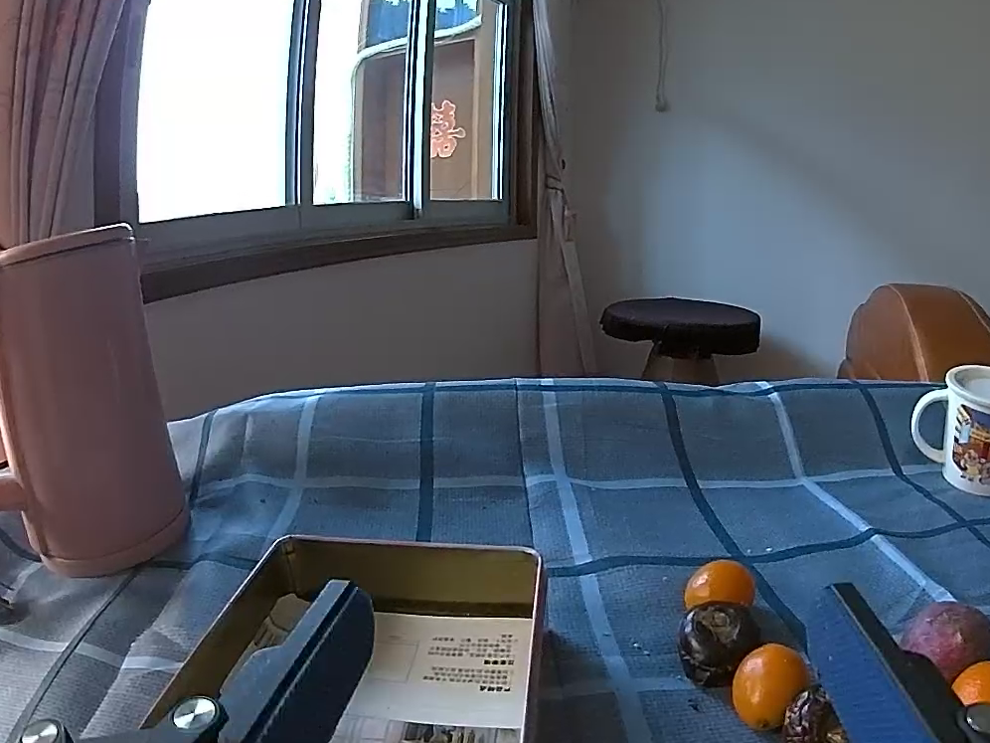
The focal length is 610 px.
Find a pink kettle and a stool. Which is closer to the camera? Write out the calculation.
Pink kettle: pixel (73, 410), depth ≈ 29.2 cm
Stool: pixel (679, 325), depth ≈ 217.5 cm
Compare the depths: 29.2 < 217.5
Answer: pink kettle
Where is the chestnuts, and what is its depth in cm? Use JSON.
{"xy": [813, 725], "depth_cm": 21.3}
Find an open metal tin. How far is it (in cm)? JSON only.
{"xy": [422, 579], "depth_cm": 31.7}
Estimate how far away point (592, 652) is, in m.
0.297
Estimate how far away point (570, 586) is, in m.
0.354
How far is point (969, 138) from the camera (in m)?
1.986
